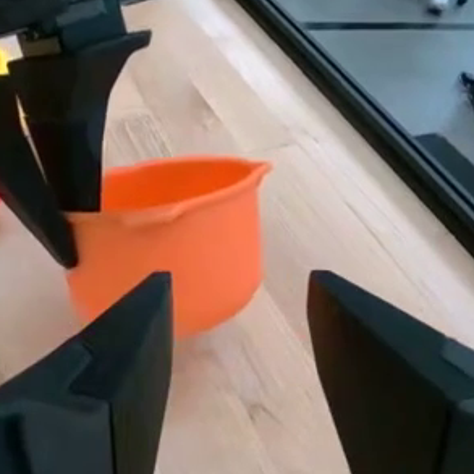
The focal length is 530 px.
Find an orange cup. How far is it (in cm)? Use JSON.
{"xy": [177, 224], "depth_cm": 17.1}
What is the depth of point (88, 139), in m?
0.173
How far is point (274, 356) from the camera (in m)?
0.255
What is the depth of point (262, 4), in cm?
48.4
